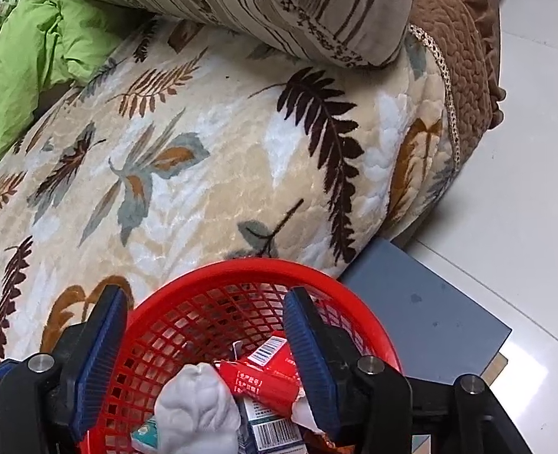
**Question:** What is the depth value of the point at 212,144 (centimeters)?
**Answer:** 33.2 centimeters

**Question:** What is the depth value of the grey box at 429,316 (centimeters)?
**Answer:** 34.5 centimeters

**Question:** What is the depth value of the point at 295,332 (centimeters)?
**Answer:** 10.9 centimeters

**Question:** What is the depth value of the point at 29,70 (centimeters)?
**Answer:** 58.6 centimeters

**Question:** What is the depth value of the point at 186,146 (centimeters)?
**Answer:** 34.5 centimeters

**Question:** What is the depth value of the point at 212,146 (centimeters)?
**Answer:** 33.0 centimeters

